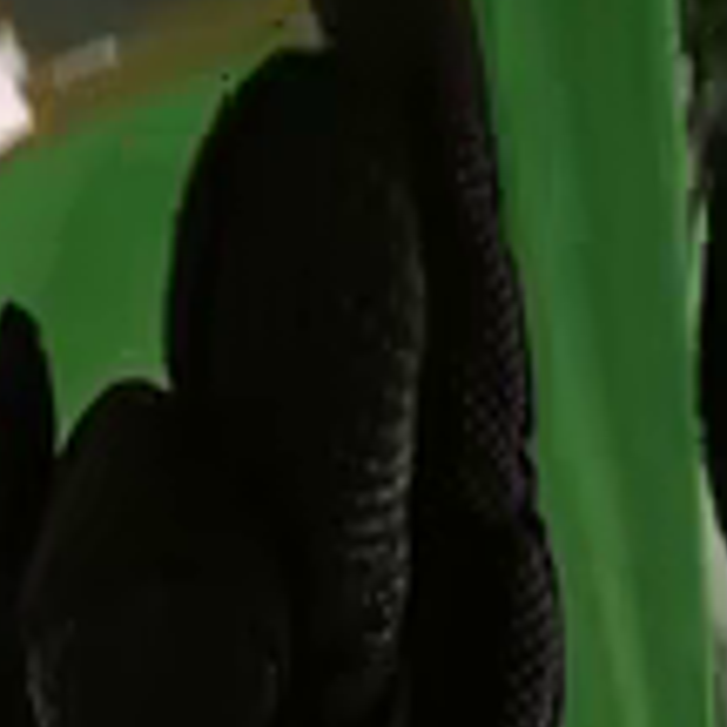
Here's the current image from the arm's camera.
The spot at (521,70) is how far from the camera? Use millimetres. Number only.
1452
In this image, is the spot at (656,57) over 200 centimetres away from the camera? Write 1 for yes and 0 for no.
0
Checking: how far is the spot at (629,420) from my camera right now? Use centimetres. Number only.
156.3
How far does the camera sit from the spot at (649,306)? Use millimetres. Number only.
1547
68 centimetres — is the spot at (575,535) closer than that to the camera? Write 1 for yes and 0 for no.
0
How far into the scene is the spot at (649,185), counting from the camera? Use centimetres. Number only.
151.6
